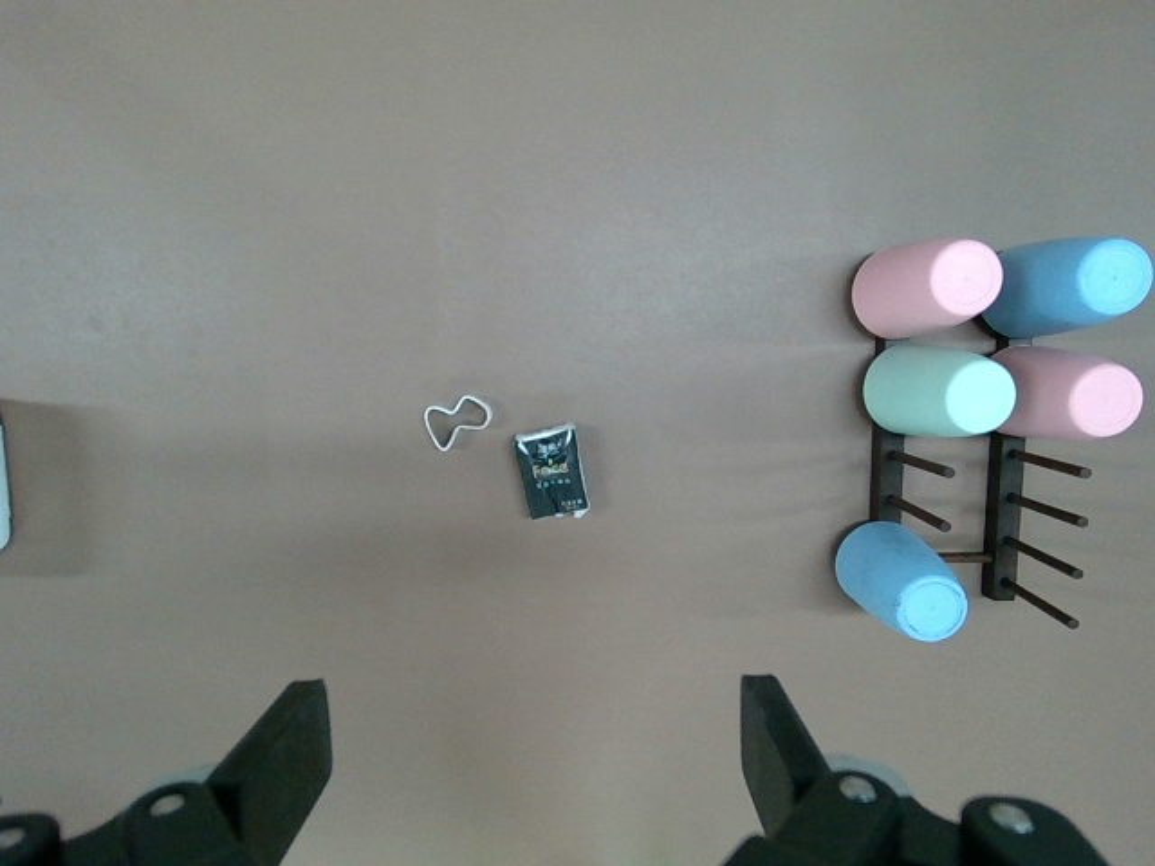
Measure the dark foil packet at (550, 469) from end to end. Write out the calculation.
Real span ≈ 7.6 cm
Opposite edges: (543, 429), (560, 516)
Apparent span = √((560 − 543)² + (516 − 429)²) = 89 px
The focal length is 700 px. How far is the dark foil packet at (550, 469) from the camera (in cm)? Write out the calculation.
Distance from the camera = focal length × real span ÷ apparent span = 700 × 7.6 ÷ 89 = 59.8 cm
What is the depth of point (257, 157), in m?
0.587
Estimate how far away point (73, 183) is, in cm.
59.1
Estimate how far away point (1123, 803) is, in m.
0.660
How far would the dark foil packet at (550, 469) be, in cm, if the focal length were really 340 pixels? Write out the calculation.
Distance from the camera = focal length × real span ÷ apparent span = 340 × 7.6 ÷ 89 = 29.0 cm
